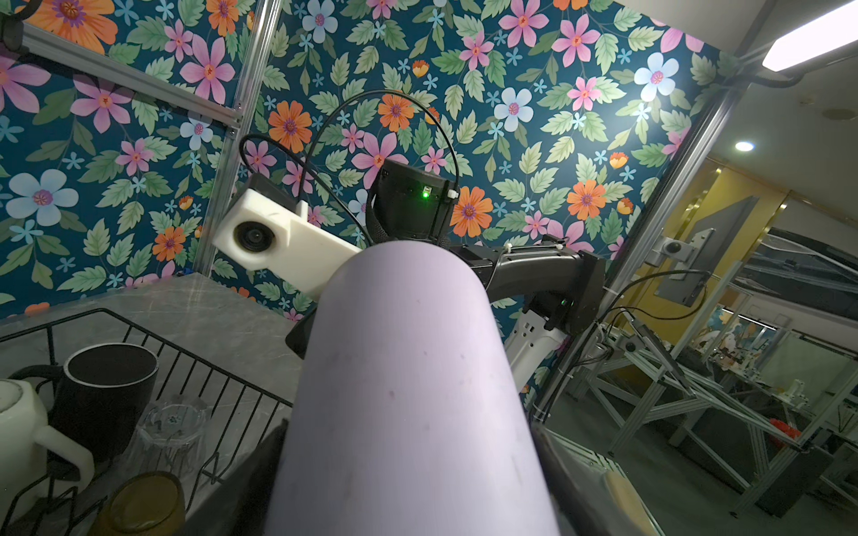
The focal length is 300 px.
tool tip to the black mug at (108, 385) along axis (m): 0.177
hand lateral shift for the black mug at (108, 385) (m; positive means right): -0.320
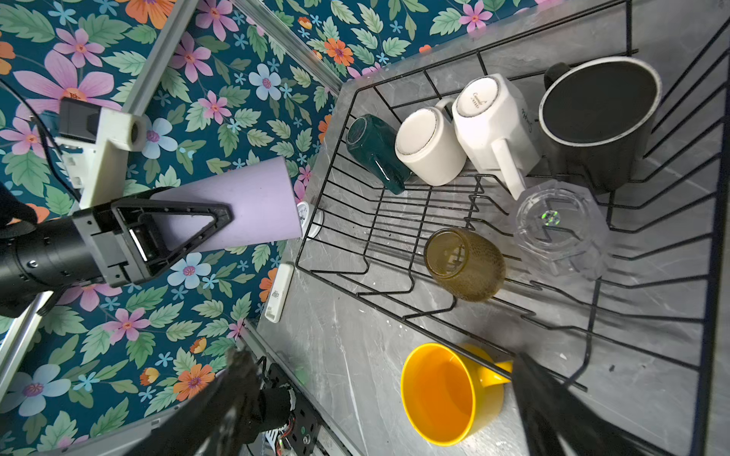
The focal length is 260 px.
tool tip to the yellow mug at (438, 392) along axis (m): 0.126
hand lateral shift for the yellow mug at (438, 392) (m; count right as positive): +0.070
